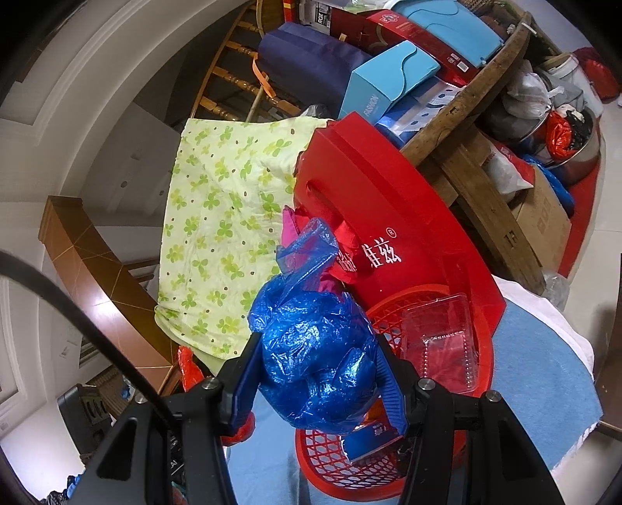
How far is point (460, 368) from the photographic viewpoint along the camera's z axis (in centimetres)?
16.2

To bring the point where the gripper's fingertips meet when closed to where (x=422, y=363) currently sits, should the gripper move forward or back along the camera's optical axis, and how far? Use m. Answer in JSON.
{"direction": "forward", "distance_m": 0.059}

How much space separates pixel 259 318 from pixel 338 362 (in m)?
0.052

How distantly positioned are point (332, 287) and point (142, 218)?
3.568 metres

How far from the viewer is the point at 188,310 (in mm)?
1264

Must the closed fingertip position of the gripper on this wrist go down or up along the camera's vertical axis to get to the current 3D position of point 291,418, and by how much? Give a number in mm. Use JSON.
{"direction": "down", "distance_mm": 34}

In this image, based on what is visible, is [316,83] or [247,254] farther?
[247,254]

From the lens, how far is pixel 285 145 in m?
0.668

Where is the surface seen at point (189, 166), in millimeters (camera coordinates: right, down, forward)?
(-753, -647, 1193)

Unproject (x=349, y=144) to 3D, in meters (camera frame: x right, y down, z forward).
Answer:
(0.037, -0.137, 0.225)

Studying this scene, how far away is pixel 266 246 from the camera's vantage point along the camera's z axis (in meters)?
1.175

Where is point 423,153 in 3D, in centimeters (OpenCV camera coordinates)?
(20.3, -22.7, 37.3)

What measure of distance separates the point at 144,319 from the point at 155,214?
274.6cm

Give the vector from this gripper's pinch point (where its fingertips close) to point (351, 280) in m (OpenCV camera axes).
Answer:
(0.063, -0.026, 0.289)

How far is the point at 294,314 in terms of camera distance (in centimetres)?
11.4

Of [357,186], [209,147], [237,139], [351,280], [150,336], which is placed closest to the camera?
[357,186]

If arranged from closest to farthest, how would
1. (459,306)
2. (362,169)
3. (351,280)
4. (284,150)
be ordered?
(459,306)
(362,169)
(351,280)
(284,150)

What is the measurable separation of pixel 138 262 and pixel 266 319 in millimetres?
4225

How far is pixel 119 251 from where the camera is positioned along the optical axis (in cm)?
251.8

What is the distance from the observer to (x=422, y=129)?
36.3 centimetres

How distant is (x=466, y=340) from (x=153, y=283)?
4.556 metres

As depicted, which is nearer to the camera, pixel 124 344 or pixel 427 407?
pixel 427 407

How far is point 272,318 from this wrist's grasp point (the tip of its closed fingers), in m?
0.028

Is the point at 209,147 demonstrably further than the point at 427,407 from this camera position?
Yes

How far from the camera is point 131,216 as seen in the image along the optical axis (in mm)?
2577

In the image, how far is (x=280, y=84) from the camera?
0.563m

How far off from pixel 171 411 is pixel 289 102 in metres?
1.588
